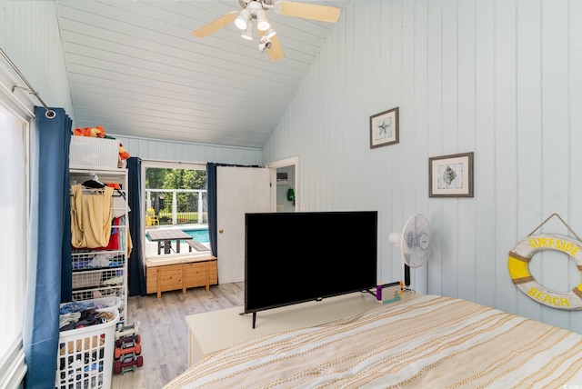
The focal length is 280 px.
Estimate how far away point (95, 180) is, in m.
2.586
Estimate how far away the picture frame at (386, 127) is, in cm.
246.3
